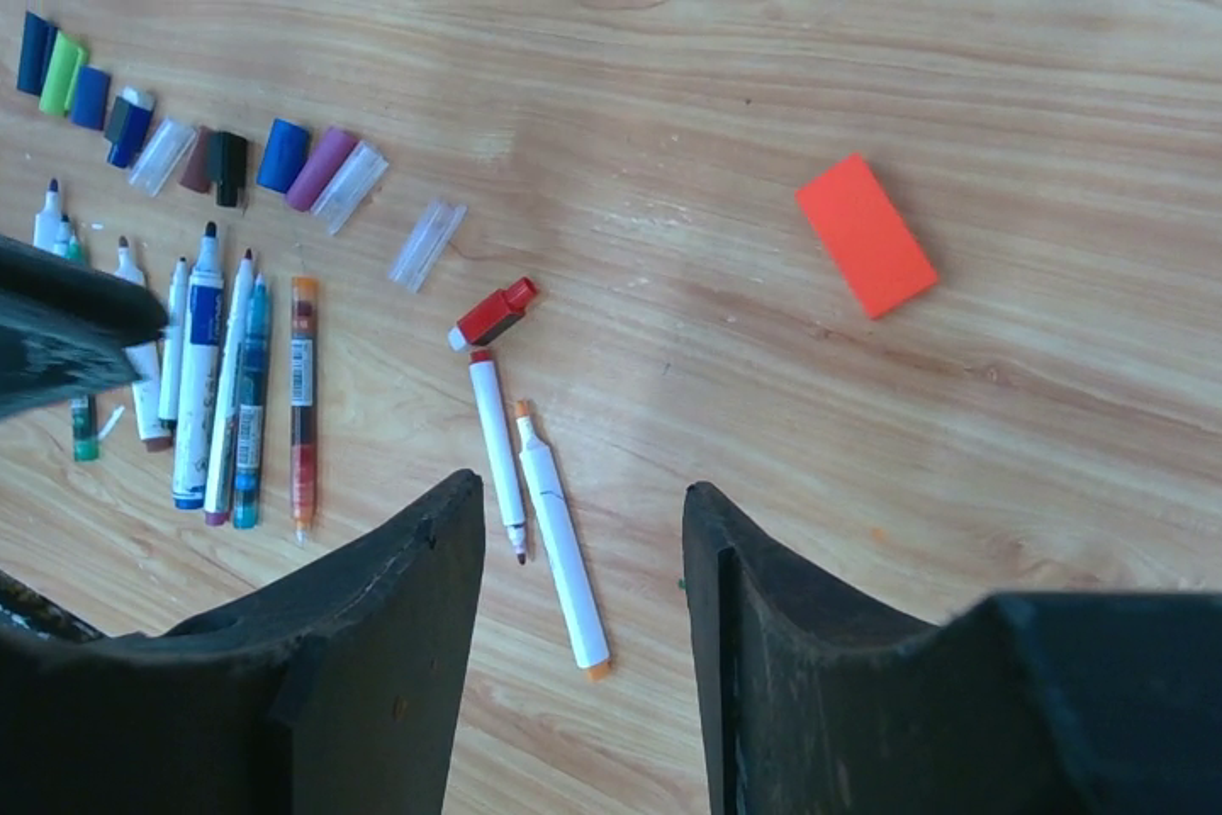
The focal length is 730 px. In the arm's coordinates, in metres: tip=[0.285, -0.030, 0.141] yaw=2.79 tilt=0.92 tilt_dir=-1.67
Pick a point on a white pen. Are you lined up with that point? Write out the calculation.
White pen: pixel (224, 408)
Spot straight below the gripper: (708, 450)
Gap right in the picture ≈ -0.230 m
Gap up in the picture ≈ 0.018 m
Picture right, in the arm's axes = (cos(yaw), sin(yaw)) = (cos(2.79), sin(2.79)) = (-0.939, 0.344)
Picture up, in the arm's axes = (-sin(yaw), cos(yaw)) = (-0.344, -0.939)
Move = gap right * picture right + gap up * picture up = -0.230 * (-0.939, 0.344) + 0.018 * (-0.344, -0.939) = (0.210, -0.096) m
Goal = tip + move = (0.285, -0.030) + (0.210, -0.096) = (0.495, -0.126) m
Length of the move = sqrt(0.210^2 + (-0.096)^2) = 0.231 m
Lined up (within 0.02 m)? 0.231 >= 0.02, so no
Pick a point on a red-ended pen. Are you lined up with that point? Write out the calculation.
Red-ended pen: pixel (304, 287)
Spot straight below the gripper: (708, 450)
Gap right in the picture ≈ -0.182 m
Gap up in the picture ≈ 0.072 m
Picture right, in the arm's axes = (cos(yaw), sin(yaw)) = (cos(2.79), sin(2.79)) = (-0.939, 0.344)
Picture up, in the arm's axes = (-sin(yaw), cos(yaw)) = (-0.344, -0.939)
Move = gap right * picture right + gap up * picture up = -0.182 * (-0.939, 0.344) + 0.072 * (-0.344, -0.939) = (0.146, -0.130) m
Goal = tip + move = (0.285, -0.030) + (0.146, -0.130) = (0.431, -0.160) m
Length of the move = sqrt(0.146^2 + (-0.130)^2) = 0.195 m
Lined up (within 0.02 m)? 0.195 >= 0.02, so no
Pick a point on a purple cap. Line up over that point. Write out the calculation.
Purple cap: pixel (335, 145)
Spot straight below the gripper: (708, 450)
Gap right in the picture ≈ -0.161 m
Gap up in the picture ≈ 0.132 m
Picture right, in the arm's axes = (cos(yaw), sin(yaw)) = (cos(2.79), sin(2.79)) = (-0.939, 0.344)
Picture up, in the arm's axes = (-sin(yaw), cos(yaw)) = (-0.344, -0.939)
Move = gap right * picture right + gap up * picture up = -0.161 * (-0.939, 0.344) + 0.132 * (-0.344, -0.939) = (0.106, -0.179) m
Goal = tip + move = (0.285, -0.030) + (0.106, -0.179) = (0.391, -0.209) m
Length of the move = sqrt(0.106^2 + (-0.179)^2) = 0.208 m
Lined up to begin with (within 0.02 m)? 0.208 >= 0.02, so no
